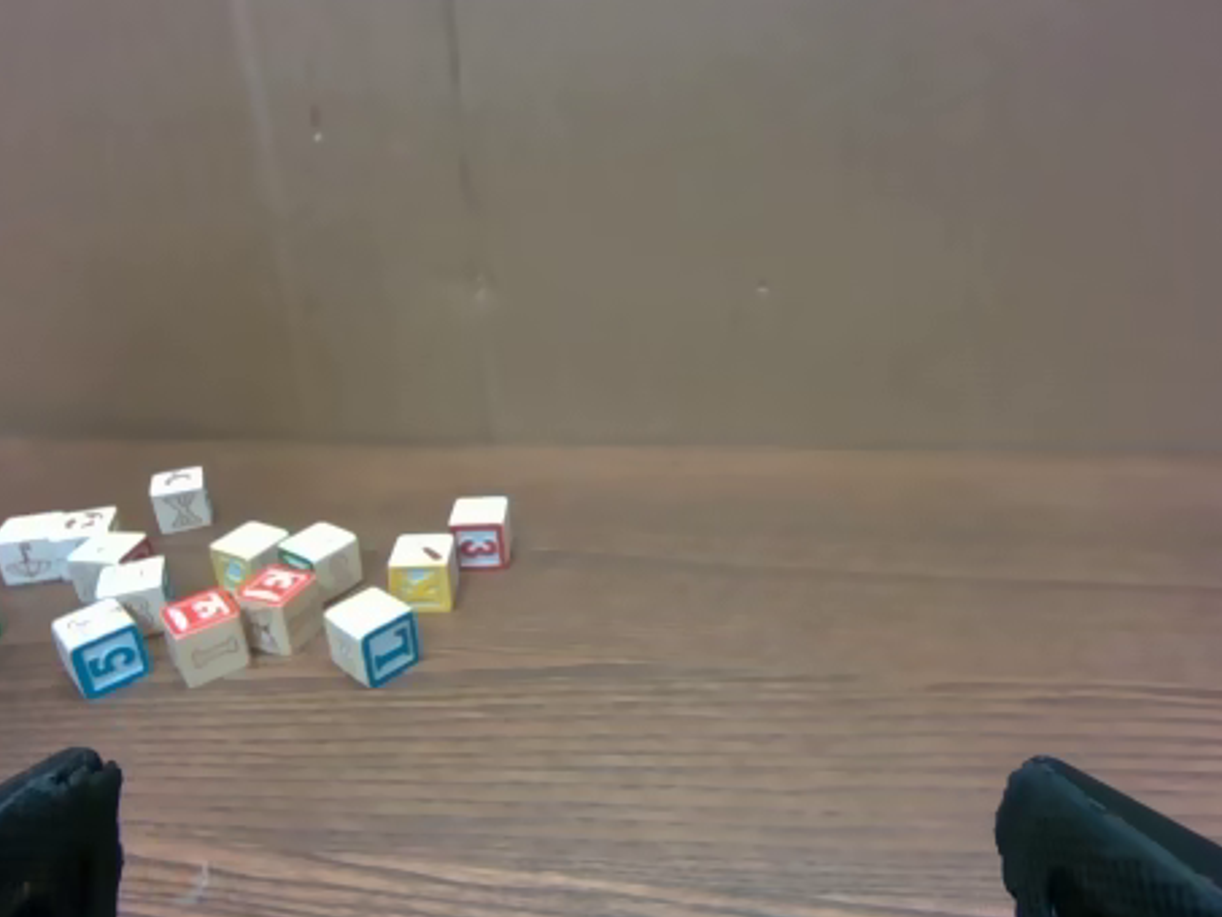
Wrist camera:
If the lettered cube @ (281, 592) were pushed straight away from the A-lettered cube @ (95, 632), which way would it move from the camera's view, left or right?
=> right
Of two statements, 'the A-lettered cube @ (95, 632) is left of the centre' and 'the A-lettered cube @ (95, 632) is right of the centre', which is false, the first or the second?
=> the second
